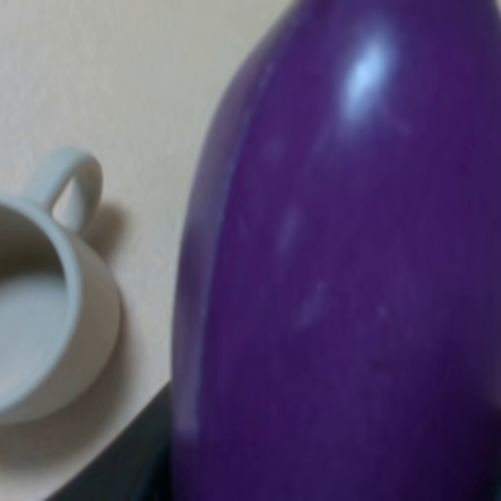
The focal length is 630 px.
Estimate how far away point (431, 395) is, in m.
0.07
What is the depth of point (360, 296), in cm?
6.8
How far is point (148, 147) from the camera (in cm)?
19.4
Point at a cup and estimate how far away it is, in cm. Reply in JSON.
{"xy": [51, 300], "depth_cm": 18.0}
